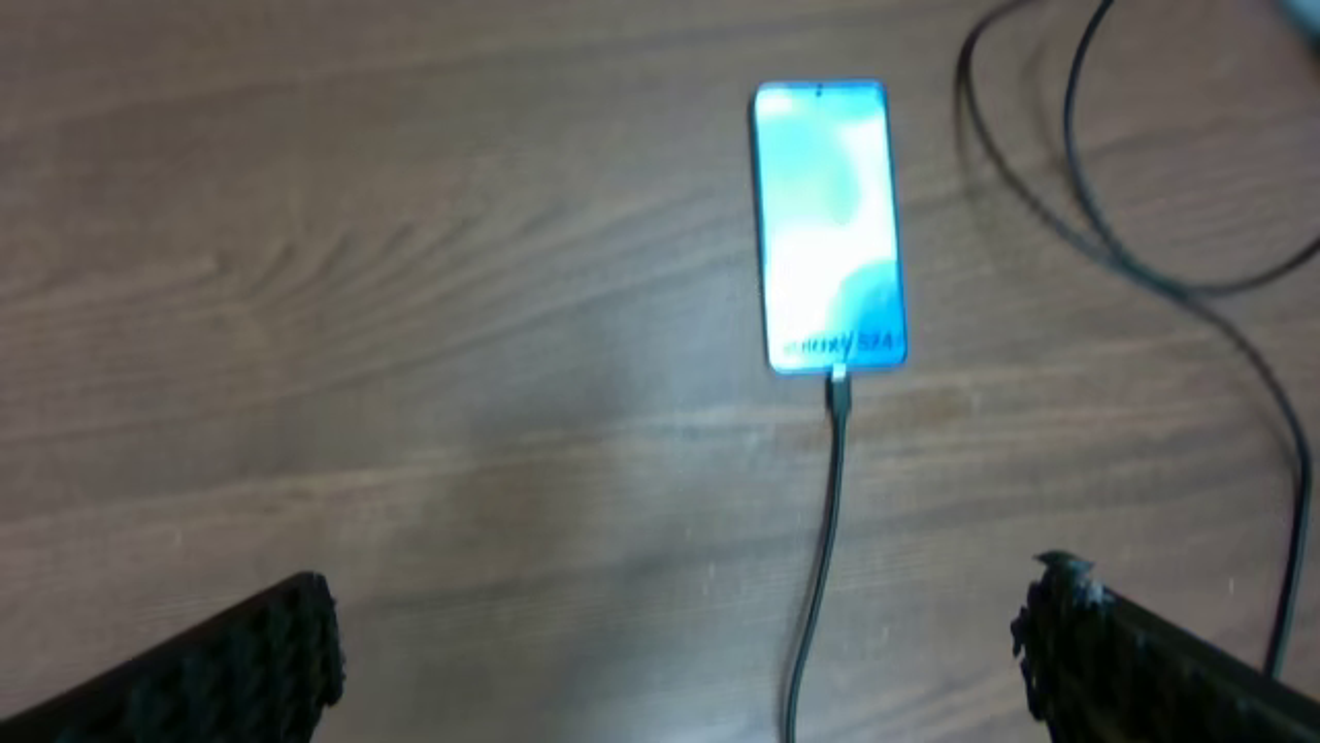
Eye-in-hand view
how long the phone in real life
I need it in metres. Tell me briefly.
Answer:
Looks like 0.156 m.
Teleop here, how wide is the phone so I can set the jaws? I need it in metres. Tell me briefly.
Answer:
Something like 0.075 m.
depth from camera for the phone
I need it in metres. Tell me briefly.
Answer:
Looks like 0.361 m.
